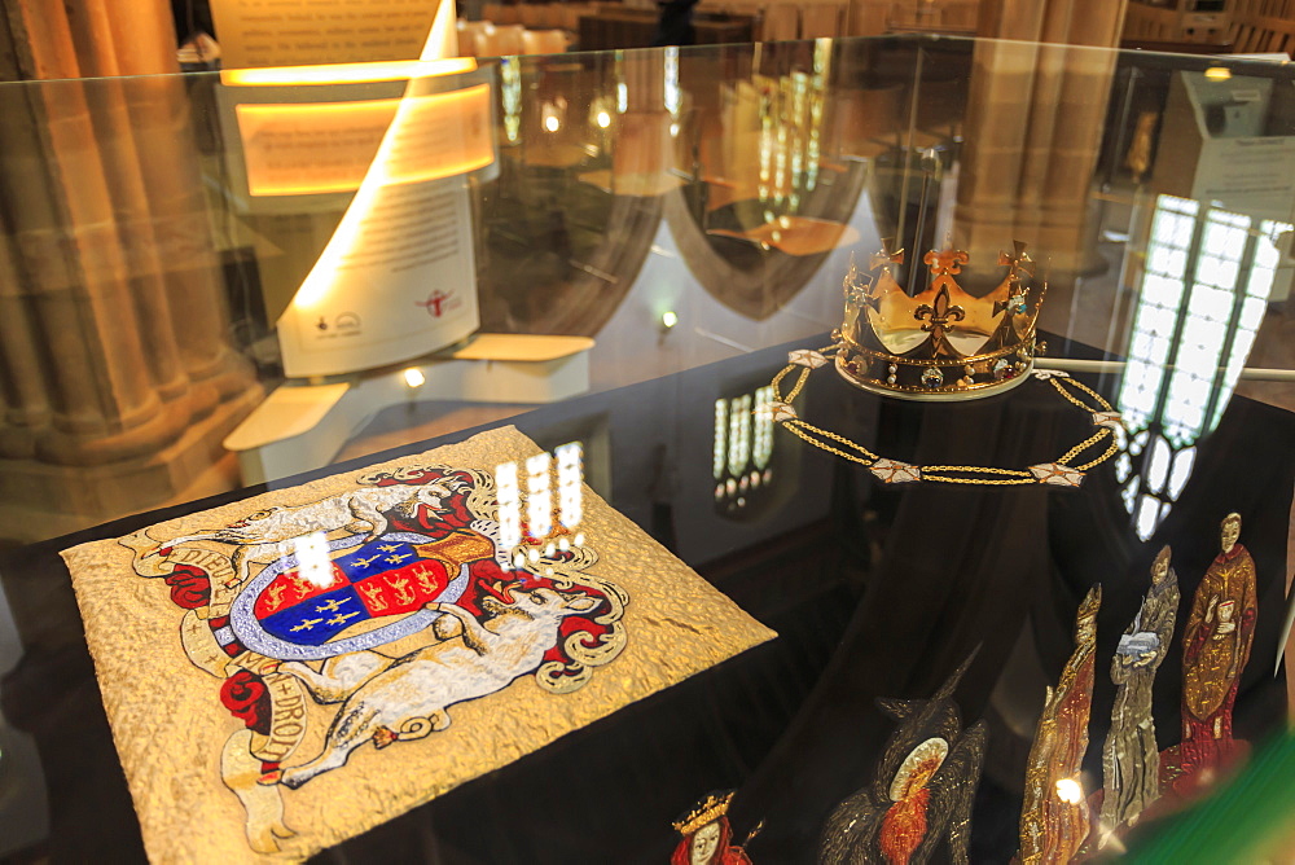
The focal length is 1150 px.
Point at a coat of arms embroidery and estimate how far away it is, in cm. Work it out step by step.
Pixel: (373, 620)
Endpoints: (191, 659), (622, 589)
Apparent size = √((622 - 191)² + (659 - 589)²) = 437 px
Real size ≈ 33.0 cm
Distance = focal length · real size / apparent size = 1150 · 33.0 / 437 = 86.8 cm
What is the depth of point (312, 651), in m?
0.832
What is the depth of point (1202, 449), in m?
1.143
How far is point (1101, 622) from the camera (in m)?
0.925
